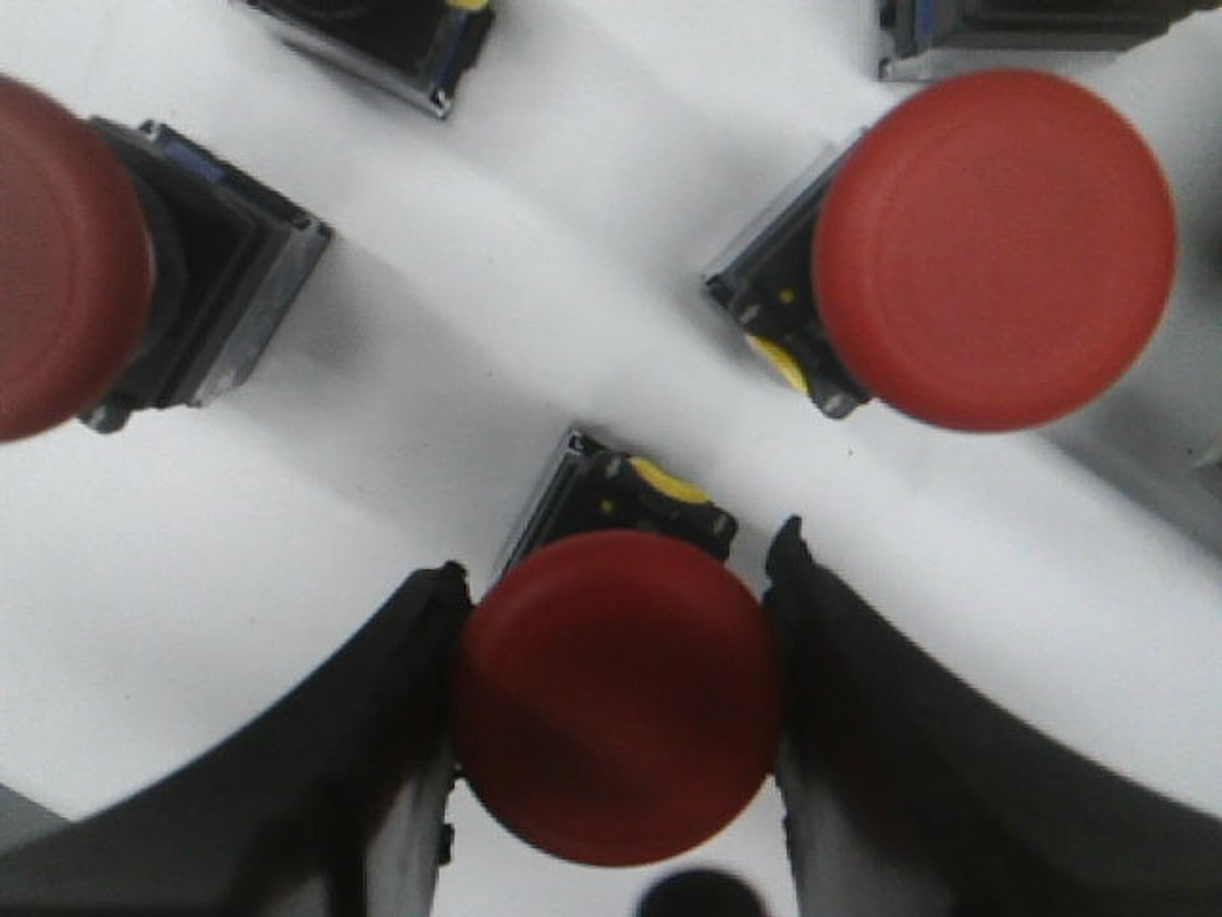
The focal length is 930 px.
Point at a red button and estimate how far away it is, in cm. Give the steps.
Pixel: (995, 258)
Opposite edges: (874, 390), (1116, 114)
Size in pixels = √((1116 − 874)² + (390 − 114)²) = 367 px
Real size ≈ 3.8 cm
Depth = focal length × real size ÷ size in pixels = 930 × 3.8 ÷ 367 = 9.6 cm
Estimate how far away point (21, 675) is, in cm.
17.5
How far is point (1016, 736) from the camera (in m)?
0.077
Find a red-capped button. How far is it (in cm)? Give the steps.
Pixel: (73, 237)
Opposite edges: (76, 119), (76, 413)
Size in pixels = 413 − 119 = 294 px
Real size ≈ 3.0 cm
Depth = focal length × real size ÷ size in pixels = 930 × 3.0 ÷ 294 = 9.5 cm
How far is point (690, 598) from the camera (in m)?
0.106
